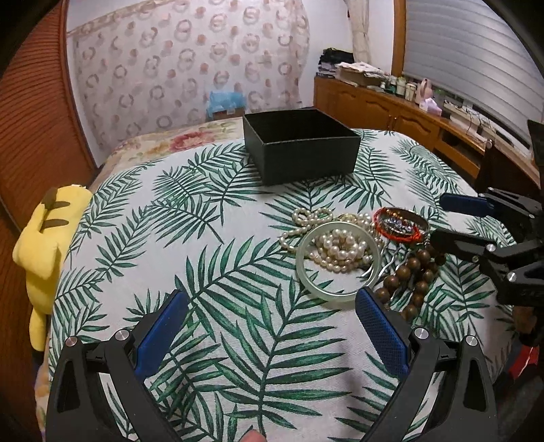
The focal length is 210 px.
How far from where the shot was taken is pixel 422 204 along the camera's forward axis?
0.223 m

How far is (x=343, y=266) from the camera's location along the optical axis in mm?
167

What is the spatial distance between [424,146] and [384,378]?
1.430 m

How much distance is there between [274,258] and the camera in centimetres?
17.8

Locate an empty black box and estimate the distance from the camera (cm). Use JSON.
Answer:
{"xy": [301, 145], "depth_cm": 21.3}

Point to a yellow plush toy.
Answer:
[47,251]

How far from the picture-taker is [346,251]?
171 millimetres

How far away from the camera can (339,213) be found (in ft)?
0.702

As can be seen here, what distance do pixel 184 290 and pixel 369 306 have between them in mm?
137

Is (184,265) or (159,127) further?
(159,127)

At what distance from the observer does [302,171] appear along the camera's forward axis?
0.789ft

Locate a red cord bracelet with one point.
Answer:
[401, 225]

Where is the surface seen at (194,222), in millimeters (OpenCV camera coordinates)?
(-81, -10, 209)

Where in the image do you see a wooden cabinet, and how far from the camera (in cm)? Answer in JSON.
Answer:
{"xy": [390, 108], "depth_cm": 114.3}

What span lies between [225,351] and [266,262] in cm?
8.1

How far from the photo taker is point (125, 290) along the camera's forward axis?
15.2 cm

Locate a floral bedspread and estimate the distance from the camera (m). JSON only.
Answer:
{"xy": [183, 137], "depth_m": 1.080}

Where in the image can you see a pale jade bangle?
(336, 260)

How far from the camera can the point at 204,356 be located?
0.122 m

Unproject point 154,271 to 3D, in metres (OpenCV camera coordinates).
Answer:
(-0.107, 0.037, 0.168)

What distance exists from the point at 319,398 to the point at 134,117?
226.3 cm

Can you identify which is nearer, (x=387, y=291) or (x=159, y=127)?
(x=387, y=291)

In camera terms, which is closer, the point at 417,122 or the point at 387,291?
the point at 387,291
